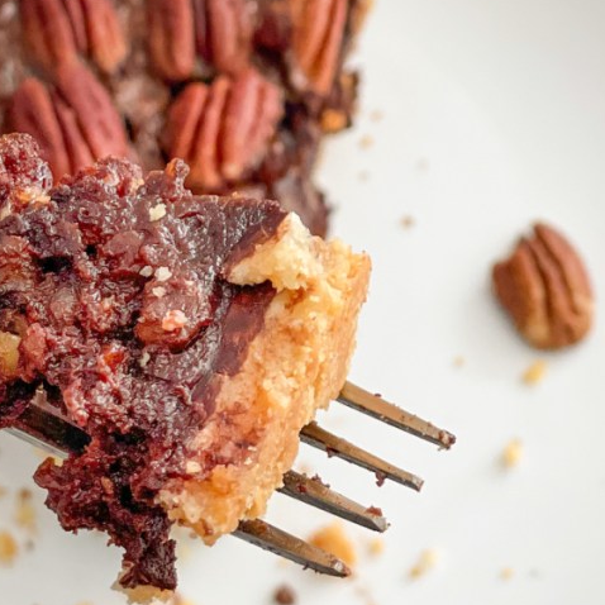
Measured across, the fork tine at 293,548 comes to 4 millimetres.
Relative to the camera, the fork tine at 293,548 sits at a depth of 387 millimetres.
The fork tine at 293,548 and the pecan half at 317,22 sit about 95 millimetres from each other.
